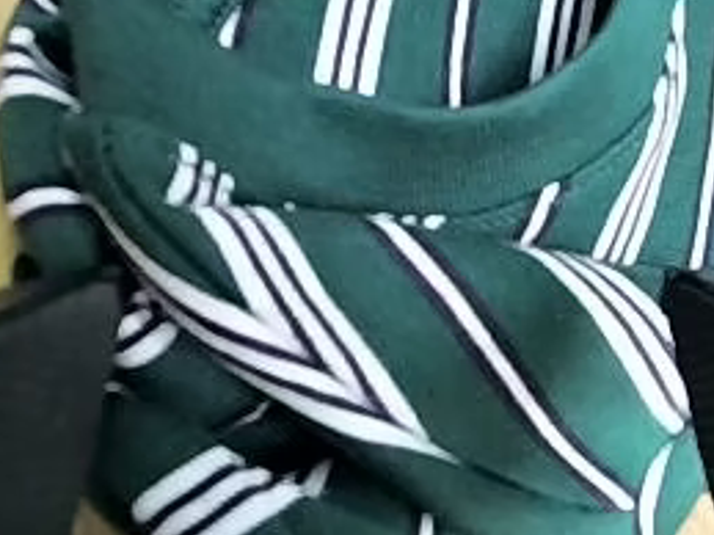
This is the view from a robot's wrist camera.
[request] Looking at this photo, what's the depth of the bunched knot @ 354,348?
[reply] 11.6 cm.
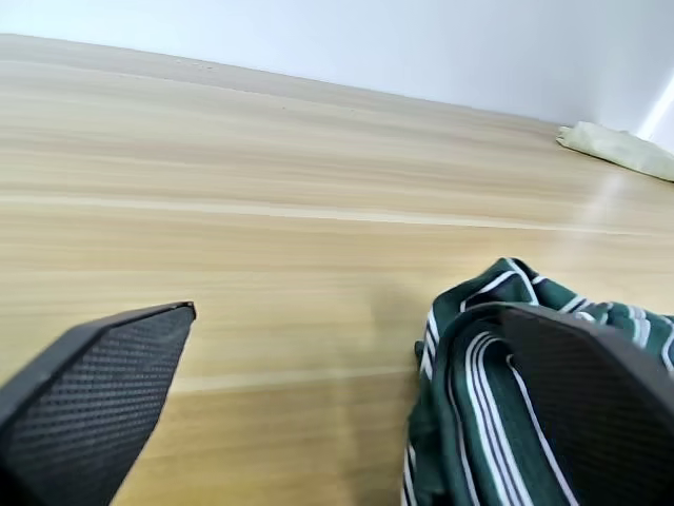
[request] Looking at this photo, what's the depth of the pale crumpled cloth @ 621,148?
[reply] 55.0 cm.
